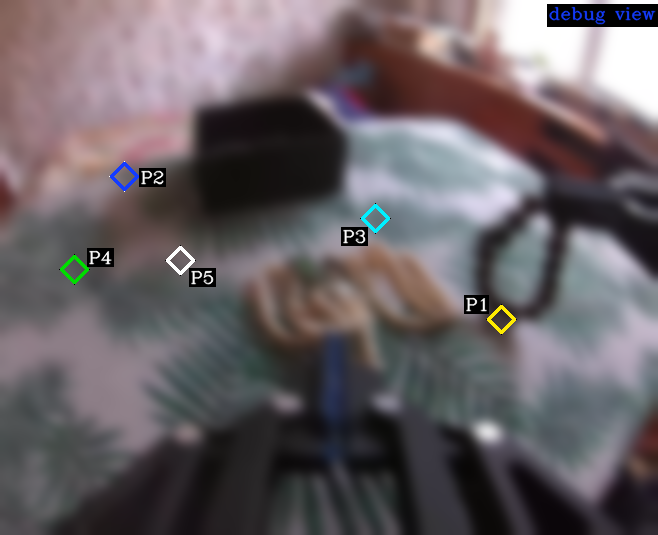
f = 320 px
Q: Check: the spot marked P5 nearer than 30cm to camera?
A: yes
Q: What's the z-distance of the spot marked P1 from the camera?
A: 19.8cm
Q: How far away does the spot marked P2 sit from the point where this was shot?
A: 29.8cm
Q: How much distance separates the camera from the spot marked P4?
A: 20.2cm
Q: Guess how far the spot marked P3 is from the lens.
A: 26.5cm
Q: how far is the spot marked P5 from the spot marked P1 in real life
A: 23.3cm
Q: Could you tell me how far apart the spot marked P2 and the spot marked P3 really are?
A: 27.8cm
